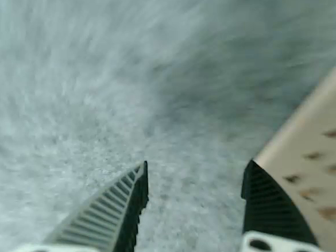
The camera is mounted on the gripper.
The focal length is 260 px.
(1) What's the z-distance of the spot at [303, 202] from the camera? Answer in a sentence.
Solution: The depth is 135 mm.
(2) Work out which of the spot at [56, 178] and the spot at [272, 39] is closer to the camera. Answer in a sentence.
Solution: The spot at [272, 39] is nearer.
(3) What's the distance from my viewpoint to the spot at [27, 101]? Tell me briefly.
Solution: Roughly 168 mm from the viewpoint.
